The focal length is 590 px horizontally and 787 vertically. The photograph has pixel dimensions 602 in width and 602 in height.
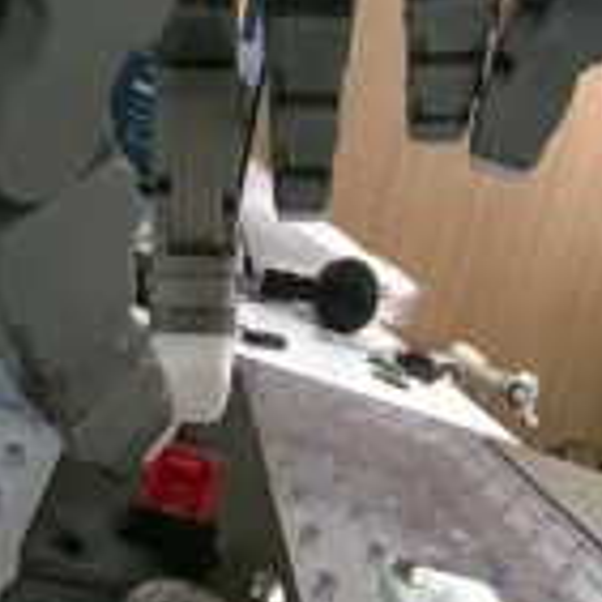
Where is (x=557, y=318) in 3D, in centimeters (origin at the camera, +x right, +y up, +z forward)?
(126.2, -6.7, 294.8)

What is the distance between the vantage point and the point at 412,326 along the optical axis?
2.745 meters

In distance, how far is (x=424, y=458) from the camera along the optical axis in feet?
1.052

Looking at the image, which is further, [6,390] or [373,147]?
[373,147]

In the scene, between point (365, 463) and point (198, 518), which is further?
point (365, 463)

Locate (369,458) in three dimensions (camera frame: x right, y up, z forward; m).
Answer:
(0.034, -0.059, 0.289)

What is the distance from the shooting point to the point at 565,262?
291.7 centimetres

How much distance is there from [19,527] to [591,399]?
10.923ft

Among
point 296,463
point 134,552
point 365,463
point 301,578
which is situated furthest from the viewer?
point 365,463

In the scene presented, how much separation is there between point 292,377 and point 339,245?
76.1 cm

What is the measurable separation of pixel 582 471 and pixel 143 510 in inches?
14.80

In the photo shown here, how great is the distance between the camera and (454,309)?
2.792 m

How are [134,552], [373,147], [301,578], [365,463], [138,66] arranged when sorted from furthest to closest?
[373,147]
[138,66]
[365,463]
[301,578]
[134,552]

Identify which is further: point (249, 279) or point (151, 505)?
point (249, 279)

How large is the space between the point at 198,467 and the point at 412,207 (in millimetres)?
2596

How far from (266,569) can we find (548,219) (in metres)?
2.977

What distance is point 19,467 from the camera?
0.170 meters

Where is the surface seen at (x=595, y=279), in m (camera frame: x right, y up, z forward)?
(1.456, 0.076, 2.973)

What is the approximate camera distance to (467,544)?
238mm

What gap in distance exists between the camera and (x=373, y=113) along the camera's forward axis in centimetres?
256.5

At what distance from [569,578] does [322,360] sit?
1.774 feet

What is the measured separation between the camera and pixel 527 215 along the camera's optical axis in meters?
2.828

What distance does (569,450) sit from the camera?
9.998 ft
